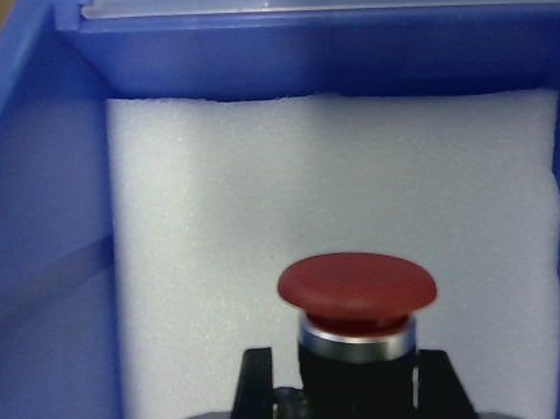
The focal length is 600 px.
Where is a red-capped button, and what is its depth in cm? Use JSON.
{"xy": [353, 294], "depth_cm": 14.2}
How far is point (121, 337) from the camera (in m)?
0.23
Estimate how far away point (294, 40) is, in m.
0.20
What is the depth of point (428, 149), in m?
0.23
